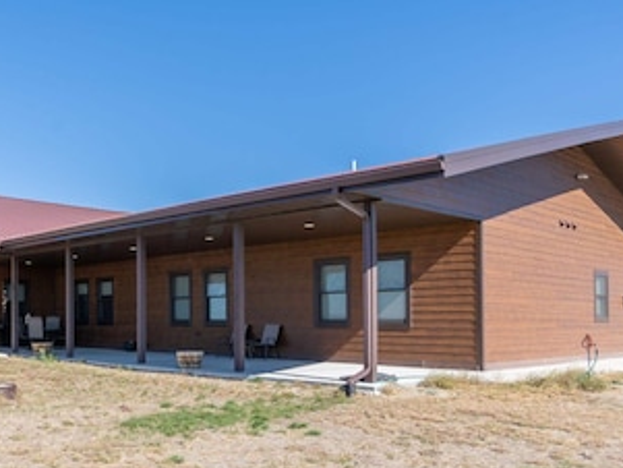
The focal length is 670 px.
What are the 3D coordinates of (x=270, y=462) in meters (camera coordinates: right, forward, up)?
(-0.38, 5.88, -2.00)

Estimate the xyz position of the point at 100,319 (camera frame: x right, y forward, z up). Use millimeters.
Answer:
(-6103, 18724, -2503)

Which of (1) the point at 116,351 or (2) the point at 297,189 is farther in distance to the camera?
(1) the point at 116,351

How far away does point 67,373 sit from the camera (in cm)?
1205

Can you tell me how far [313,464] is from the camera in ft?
19.3

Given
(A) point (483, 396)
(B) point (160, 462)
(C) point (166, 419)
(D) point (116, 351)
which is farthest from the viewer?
(D) point (116, 351)

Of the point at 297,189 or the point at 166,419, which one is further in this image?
the point at 297,189

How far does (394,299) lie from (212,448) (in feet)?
23.8

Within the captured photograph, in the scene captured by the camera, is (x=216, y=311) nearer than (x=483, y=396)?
No

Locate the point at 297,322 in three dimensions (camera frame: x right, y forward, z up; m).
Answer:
(-0.36, 14.59, -1.89)

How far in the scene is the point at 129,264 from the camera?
706 inches

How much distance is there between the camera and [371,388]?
9.93 meters

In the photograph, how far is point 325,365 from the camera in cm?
1342

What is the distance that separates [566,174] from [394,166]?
23.0 ft

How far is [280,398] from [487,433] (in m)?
3.01

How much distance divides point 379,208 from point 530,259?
4.19 metres

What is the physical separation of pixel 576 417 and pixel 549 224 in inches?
255

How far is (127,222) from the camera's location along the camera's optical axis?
1301cm

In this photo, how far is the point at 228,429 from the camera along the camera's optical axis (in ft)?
23.8

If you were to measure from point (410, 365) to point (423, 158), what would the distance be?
4978 mm

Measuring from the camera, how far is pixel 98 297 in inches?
743

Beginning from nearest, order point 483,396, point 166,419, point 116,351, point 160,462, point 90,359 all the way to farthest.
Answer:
point 160,462 < point 166,419 < point 483,396 < point 90,359 < point 116,351

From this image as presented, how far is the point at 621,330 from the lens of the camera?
17.7m
